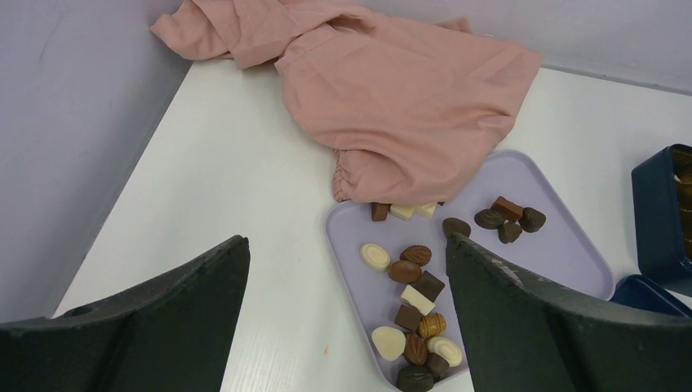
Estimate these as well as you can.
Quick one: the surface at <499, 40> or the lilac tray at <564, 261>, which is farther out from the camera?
the surface at <499, 40>

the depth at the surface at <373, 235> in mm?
approx. 422 mm

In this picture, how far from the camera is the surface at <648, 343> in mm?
approx. 48 mm

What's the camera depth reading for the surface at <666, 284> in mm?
approx. 416 mm

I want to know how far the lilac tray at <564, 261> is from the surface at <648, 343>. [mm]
approx. 443 mm

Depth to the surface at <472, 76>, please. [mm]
approx. 533 mm

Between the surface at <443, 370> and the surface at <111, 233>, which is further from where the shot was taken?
the surface at <111, 233>

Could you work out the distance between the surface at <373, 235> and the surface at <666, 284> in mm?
approx. 354 mm

